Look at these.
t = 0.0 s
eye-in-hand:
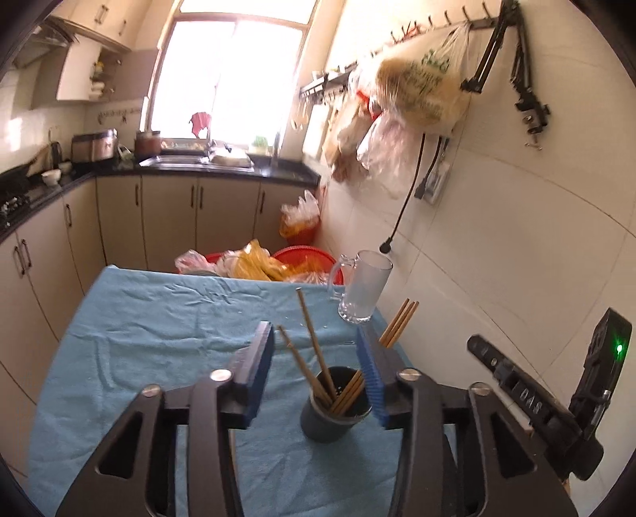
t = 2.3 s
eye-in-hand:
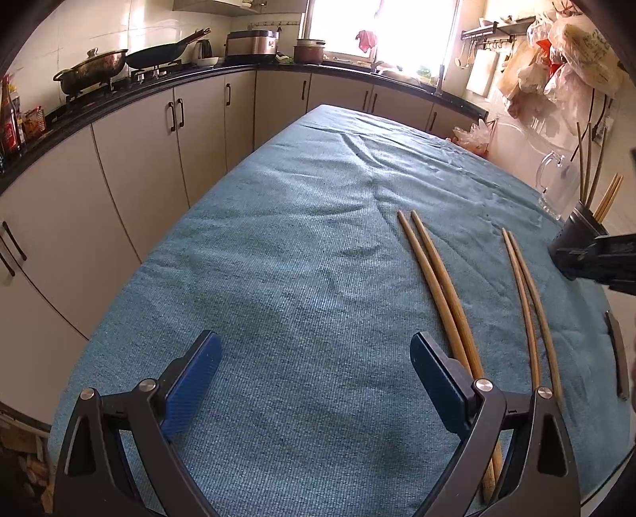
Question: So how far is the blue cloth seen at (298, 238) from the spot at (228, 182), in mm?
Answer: 96 mm.

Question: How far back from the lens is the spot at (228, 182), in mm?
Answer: 208 mm.

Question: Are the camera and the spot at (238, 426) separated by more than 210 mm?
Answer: No.

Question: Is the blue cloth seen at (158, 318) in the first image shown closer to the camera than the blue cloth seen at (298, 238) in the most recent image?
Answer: No.

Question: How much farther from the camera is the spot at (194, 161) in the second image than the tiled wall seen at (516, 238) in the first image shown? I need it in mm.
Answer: 626 mm.

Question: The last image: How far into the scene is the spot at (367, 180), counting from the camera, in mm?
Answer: 249 mm.

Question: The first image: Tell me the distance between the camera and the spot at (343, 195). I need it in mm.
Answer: 1088 mm.

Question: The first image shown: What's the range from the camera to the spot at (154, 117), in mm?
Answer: 1364 mm.

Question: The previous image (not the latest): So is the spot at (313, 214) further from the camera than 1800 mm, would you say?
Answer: No.

